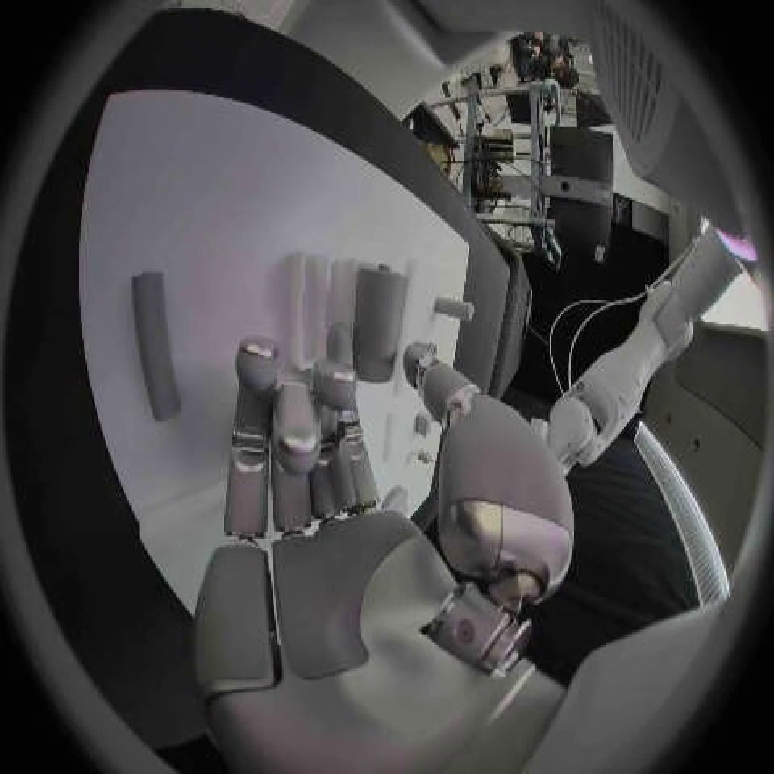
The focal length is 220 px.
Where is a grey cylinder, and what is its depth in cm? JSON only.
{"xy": [381, 300], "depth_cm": 13.4}
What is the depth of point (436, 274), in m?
0.229
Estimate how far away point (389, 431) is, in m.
0.235
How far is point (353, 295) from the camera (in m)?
0.149
